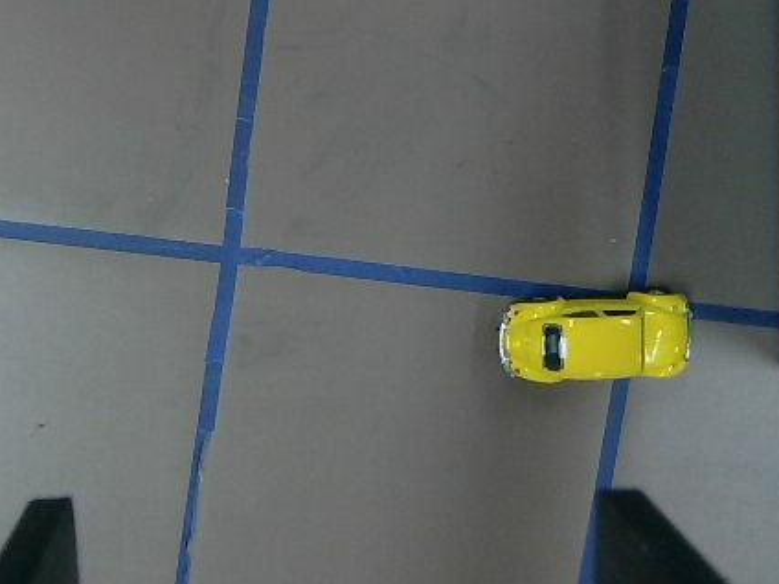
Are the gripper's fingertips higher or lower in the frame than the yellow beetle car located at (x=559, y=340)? lower
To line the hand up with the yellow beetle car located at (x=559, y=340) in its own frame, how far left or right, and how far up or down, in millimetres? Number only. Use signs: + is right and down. +146, +50
